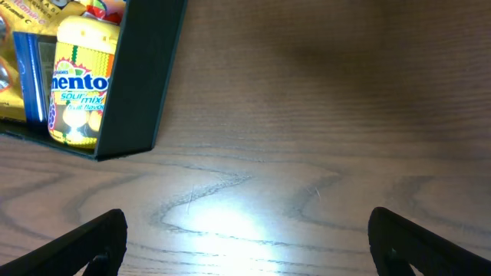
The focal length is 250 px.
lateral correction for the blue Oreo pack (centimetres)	left: 16.2
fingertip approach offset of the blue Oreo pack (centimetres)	13.0
